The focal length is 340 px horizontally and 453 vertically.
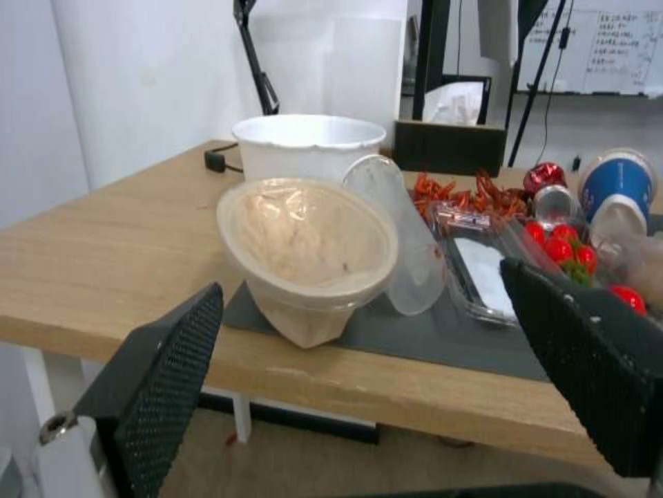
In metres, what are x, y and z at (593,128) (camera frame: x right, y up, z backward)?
(1.959, 0.729, -2.508)

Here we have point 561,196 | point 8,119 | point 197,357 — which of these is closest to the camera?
point 197,357

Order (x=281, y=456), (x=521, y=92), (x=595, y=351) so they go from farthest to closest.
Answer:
(x=521, y=92)
(x=281, y=456)
(x=595, y=351)

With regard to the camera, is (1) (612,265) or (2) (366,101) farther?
(2) (366,101)

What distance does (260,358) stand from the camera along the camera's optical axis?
25.0 centimetres

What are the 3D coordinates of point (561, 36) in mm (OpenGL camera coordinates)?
(1431, 1038, -2081)

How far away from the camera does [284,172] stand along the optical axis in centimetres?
39.4

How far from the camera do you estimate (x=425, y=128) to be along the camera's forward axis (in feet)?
2.204

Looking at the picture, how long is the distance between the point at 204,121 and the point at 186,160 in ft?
0.657

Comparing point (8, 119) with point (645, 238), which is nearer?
point (645, 238)

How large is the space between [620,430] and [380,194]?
0.879 feet

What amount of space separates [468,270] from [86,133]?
105.0 cm

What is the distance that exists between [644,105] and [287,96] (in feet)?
9.469

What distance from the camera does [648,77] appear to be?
2.130 m

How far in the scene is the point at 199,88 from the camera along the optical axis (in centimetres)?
83.4

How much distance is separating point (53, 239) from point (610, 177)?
69.4 cm

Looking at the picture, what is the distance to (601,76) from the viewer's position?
215.8cm

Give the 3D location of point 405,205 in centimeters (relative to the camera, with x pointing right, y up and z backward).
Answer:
(6.9, 3.6, -31.7)

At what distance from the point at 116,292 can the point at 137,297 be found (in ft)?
0.081

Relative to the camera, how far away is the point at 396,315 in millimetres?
297

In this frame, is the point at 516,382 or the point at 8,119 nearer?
the point at 516,382

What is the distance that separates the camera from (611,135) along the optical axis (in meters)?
2.503

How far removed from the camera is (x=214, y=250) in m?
0.387
